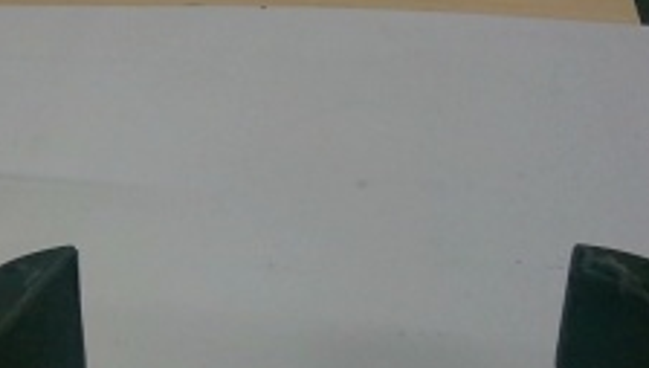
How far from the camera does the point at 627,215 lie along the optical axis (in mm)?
244

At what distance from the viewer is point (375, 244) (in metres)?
0.23

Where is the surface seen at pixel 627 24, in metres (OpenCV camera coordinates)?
(0.144, -0.076, 0.326)

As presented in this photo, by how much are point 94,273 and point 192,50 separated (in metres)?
0.14

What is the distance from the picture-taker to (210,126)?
0.925ft

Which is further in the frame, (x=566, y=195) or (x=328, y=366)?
(x=566, y=195)

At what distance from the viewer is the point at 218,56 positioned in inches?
12.47

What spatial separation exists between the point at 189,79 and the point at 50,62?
0.08 meters

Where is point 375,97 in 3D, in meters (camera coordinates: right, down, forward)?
(0.022, -0.039, 0.293)

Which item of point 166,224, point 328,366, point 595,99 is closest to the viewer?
point 328,366

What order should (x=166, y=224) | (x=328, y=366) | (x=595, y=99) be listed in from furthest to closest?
1. (x=595, y=99)
2. (x=166, y=224)
3. (x=328, y=366)

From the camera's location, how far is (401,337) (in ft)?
0.68

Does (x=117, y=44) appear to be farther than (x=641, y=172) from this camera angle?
Yes

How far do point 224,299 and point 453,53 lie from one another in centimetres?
16.9

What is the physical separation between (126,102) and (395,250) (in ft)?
0.49

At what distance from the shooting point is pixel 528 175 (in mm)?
259

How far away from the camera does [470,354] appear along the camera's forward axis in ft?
0.67

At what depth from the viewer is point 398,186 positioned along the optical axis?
25.6 centimetres

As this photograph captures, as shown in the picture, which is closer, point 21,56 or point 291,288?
point 291,288

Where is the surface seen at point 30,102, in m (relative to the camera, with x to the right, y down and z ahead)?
(-0.142, -0.039, 0.297)

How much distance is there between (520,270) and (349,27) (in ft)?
0.53

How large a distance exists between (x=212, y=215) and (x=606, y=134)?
0.17 m

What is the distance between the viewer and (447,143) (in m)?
0.27
